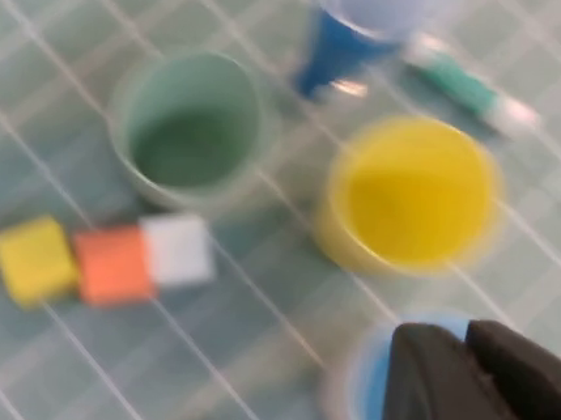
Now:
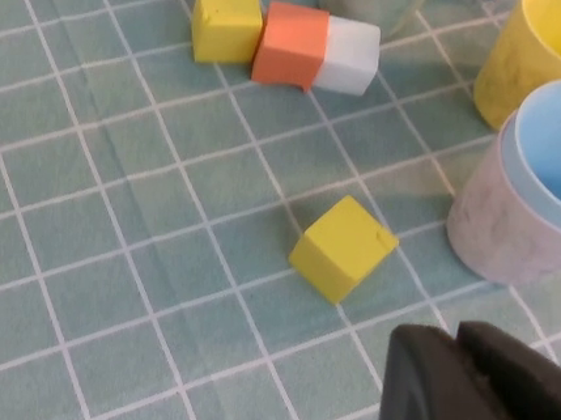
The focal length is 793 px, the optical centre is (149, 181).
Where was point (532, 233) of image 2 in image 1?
out of view
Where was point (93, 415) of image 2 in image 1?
out of view
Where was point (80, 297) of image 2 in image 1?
out of view
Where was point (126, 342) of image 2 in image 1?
out of view
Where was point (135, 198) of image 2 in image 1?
out of view
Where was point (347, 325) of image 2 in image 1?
out of view
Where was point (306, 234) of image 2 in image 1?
out of view
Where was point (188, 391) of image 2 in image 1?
out of view
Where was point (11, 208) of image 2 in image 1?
out of view
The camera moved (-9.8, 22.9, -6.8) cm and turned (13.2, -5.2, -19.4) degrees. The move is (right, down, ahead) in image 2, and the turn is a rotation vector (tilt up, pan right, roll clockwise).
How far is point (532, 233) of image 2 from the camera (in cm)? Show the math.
Match in image 1: out of view, so can't triangulate
Estimated depth ≈ 37.5 cm
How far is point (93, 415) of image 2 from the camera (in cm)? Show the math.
Match in image 1: out of view, so can't triangulate
Estimated depth ≈ 38.2 cm
